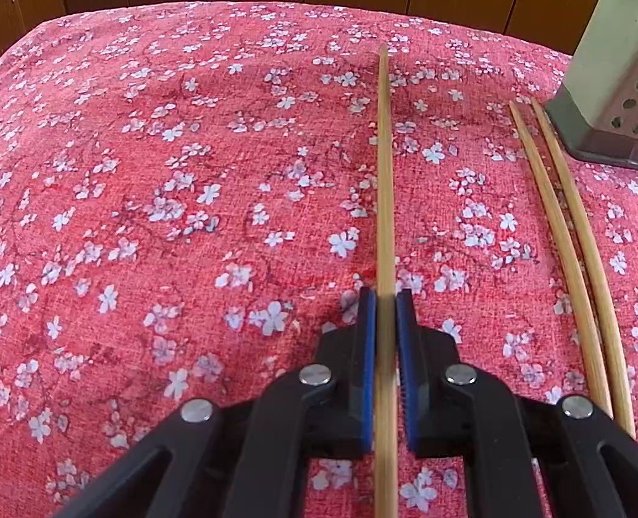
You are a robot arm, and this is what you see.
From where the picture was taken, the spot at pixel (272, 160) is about 16.6 centimeters away.
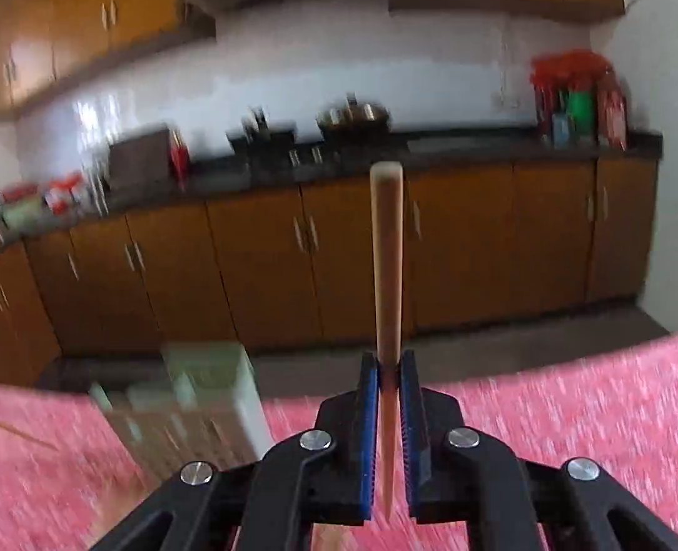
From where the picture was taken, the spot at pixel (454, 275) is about 149.1 centimeters away.
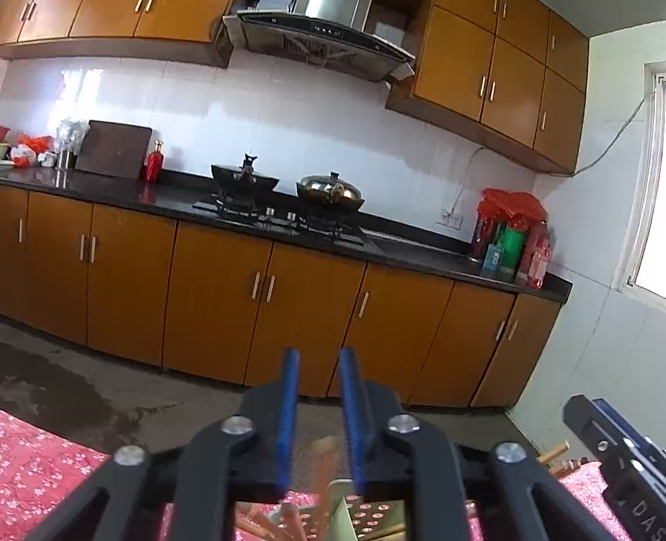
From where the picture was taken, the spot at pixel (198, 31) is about 120.5 centimeters away.
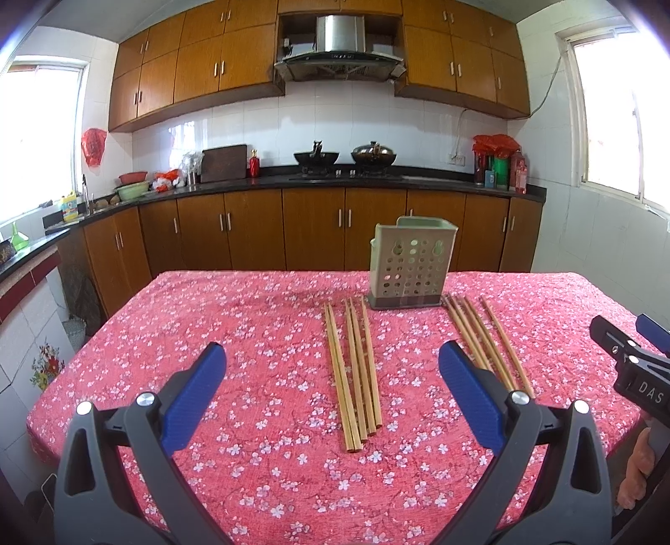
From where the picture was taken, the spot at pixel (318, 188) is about 147.4 centimeters away.
